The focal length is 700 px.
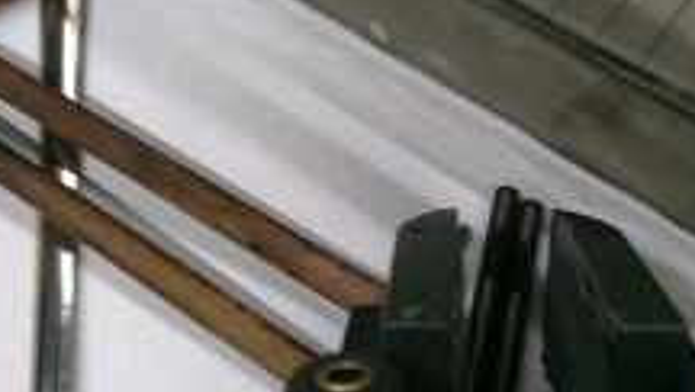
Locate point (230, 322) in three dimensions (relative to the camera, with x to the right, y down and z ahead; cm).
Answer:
(-1.8, 2.0, 11.3)

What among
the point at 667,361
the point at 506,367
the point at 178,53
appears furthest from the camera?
the point at 178,53

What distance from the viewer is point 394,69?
0.136 m

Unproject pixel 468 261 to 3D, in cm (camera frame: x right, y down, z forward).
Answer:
(1.8, 1.0, 10.1)

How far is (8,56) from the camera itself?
0.489 feet

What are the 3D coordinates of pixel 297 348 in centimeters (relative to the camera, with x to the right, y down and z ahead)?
(-0.7, 2.4, 11.0)

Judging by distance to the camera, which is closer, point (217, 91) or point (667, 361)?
point (667, 361)

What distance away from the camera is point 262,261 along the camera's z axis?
0.123 m

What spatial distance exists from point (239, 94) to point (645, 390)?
0.312 feet

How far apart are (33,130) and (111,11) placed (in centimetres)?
3.0

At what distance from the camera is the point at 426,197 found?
0.124 m

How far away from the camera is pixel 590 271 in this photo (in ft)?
0.261

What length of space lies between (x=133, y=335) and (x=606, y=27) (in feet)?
0.290

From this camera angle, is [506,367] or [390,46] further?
[390,46]

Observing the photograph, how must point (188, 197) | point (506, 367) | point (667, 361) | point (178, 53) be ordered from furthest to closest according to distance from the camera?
point (178, 53) → point (188, 197) → point (506, 367) → point (667, 361)

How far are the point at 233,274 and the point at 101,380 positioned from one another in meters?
0.027

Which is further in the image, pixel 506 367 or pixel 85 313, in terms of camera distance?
pixel 85 313

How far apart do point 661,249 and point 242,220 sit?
7.1cm

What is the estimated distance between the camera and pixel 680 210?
0.360 feet

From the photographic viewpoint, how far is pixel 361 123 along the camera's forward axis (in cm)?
13.2

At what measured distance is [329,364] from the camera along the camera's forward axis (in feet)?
0.238

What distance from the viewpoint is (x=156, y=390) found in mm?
115
